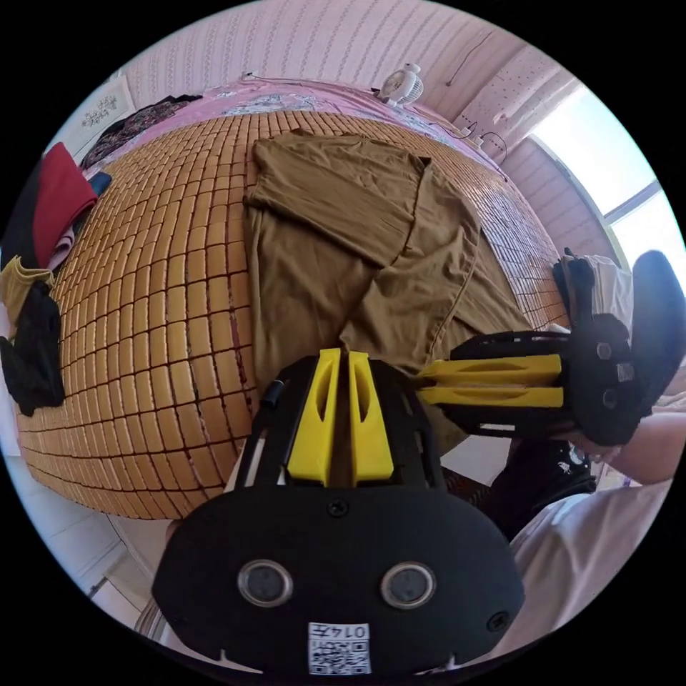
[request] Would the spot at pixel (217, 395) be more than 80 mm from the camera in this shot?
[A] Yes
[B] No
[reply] [A]
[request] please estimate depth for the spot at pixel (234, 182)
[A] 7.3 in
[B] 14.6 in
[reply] [A]
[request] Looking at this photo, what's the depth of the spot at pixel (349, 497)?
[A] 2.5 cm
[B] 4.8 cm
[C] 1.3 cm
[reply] [B]
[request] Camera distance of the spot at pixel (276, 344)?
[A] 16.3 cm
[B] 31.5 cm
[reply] [A]
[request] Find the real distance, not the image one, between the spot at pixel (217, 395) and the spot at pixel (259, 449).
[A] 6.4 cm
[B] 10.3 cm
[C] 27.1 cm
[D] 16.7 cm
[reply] [B]
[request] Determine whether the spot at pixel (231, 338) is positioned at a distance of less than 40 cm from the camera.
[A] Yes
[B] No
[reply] [A]
